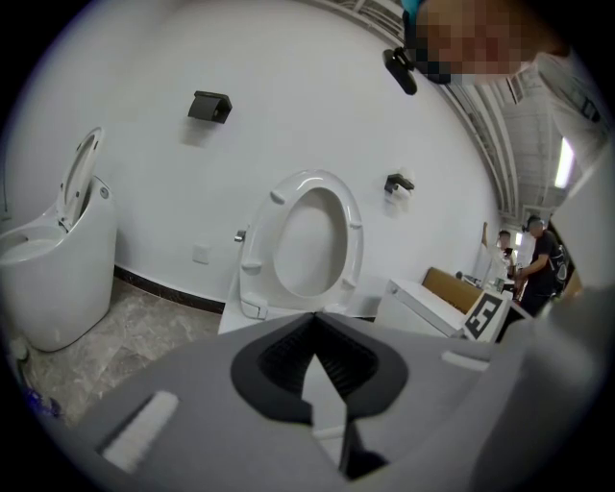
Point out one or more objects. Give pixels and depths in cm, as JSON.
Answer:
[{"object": "raised seat", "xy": [308, 240], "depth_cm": 44.9}]

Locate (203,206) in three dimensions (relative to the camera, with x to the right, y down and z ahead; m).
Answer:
(-0.503, -0.181, 0.591)

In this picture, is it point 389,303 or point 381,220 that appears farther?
point 381,220

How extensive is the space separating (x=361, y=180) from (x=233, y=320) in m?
0.870

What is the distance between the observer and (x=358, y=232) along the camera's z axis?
45.2cm

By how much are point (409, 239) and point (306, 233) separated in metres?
0.936

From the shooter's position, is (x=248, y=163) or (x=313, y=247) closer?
(x=313, y=247)

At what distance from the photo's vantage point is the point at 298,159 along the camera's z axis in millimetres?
653

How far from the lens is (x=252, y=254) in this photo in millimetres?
339

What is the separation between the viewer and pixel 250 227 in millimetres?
346

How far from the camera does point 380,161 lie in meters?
0.766

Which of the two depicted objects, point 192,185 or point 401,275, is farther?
point 401,275

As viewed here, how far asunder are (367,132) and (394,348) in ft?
3.327

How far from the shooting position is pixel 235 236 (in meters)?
0.381

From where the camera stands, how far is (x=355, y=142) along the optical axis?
700 millimetres

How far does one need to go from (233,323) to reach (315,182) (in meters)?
0.433

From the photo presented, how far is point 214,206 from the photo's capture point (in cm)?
60.6

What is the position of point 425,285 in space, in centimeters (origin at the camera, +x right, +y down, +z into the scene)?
(107.7, 38.9, 110.4)
